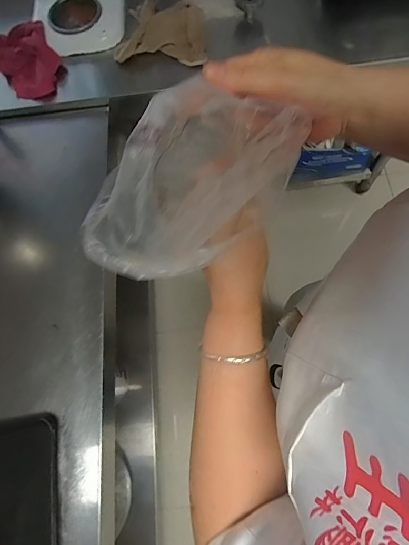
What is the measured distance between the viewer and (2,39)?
2.713 ft

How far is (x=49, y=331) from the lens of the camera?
26.19 inches

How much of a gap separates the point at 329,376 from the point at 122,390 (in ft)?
3.868

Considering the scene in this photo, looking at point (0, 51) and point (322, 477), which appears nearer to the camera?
point (322, 477)

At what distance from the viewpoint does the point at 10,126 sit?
824 millimetres

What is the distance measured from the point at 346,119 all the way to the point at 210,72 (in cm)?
11.5

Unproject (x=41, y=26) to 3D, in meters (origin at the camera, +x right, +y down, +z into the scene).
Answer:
(-0.391, -0.592, 0.822)

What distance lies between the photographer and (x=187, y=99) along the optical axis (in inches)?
9.09

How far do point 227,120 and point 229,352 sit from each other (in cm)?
18.7

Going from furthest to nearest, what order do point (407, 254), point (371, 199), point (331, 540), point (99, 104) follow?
point (371, 199)
point (99, 104)
point (407, 254)
point (331, 540)

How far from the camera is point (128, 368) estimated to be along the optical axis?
4.071 ft

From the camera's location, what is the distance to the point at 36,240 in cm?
87.6

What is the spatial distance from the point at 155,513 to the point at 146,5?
145.7cm

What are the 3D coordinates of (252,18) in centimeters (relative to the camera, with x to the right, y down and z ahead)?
(12.1, -63.6, 83.8)

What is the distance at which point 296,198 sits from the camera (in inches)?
61.47

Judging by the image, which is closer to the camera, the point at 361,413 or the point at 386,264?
the point at 361,413

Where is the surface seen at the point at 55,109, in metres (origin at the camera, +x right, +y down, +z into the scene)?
(-0.350, -0.386, 0.819)

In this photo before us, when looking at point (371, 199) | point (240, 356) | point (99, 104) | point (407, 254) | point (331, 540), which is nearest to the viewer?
point (331, 540)

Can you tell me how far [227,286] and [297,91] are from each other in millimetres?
160

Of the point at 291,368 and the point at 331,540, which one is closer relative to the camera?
the point at 331,540

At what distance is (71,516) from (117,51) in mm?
944

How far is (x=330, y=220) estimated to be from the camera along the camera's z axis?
5.243ft

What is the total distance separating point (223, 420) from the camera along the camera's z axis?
0.301 meters
